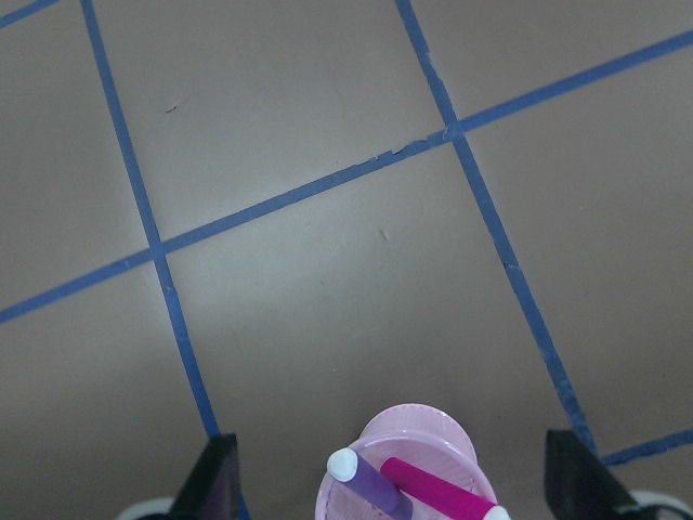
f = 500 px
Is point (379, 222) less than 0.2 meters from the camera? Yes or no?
no
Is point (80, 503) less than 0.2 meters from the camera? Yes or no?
no
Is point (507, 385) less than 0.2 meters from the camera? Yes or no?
no
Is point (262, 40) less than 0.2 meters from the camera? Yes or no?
no
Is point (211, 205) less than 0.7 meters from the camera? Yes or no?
yes
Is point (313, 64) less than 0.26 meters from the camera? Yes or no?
no
